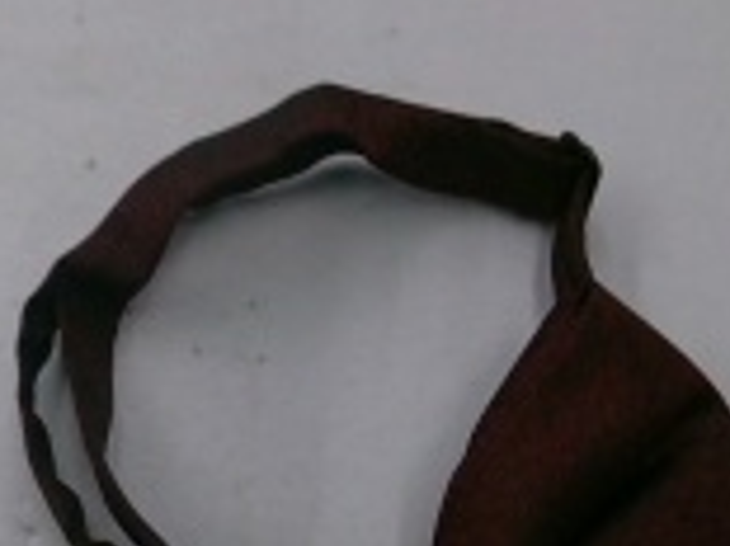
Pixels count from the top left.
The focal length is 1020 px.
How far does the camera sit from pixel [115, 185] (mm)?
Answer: 213 mm
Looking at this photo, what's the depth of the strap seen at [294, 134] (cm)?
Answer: 21 cm
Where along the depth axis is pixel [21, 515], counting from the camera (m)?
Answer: 0.17 m
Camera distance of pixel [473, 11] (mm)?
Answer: 234 mm
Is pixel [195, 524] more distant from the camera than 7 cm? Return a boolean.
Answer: true
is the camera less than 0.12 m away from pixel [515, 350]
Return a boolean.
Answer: false
